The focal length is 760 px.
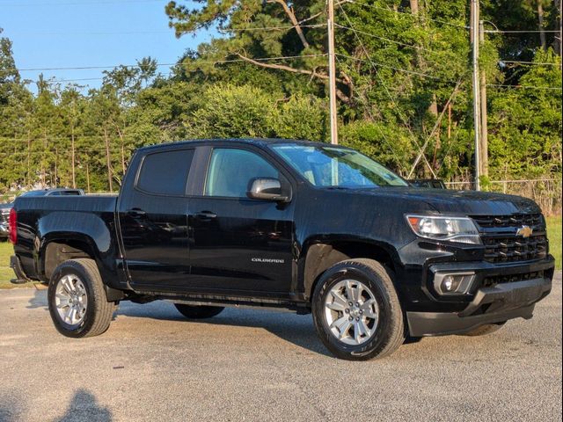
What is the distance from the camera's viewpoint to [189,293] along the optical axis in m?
7.31

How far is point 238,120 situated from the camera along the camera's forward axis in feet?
130

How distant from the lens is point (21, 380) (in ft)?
20.0

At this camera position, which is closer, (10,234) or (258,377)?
(258,377)

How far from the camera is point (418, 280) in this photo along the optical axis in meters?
6.01

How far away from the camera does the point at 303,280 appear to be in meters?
6.68

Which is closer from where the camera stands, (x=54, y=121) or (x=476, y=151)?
(x=476, y=151)

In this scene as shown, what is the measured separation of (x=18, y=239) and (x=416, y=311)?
4846 millimetres

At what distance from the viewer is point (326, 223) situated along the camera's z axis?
6.51 m

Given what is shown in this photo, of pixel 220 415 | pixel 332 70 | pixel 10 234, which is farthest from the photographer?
pixel 332 70

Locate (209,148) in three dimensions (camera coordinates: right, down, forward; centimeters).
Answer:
(-70, -62, 749)

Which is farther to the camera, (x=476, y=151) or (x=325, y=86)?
(x=325, y=86)

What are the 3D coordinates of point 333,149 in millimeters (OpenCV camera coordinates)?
(534, -623, 7793)

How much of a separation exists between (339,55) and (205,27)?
8.10 m

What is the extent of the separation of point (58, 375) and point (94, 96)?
170 feet

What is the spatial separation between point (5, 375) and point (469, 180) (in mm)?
31489

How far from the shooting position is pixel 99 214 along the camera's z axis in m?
7.96

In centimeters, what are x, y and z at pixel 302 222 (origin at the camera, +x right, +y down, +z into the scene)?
(18, 10, 663)

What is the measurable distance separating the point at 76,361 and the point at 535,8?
33.6 metres

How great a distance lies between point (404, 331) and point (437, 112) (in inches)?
1304

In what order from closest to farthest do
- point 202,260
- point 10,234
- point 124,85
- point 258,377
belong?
point 258,377 → point 202,260 → point 10,234 → point 124,85

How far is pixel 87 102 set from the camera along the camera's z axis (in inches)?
2237

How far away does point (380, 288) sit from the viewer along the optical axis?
6141 millimetres
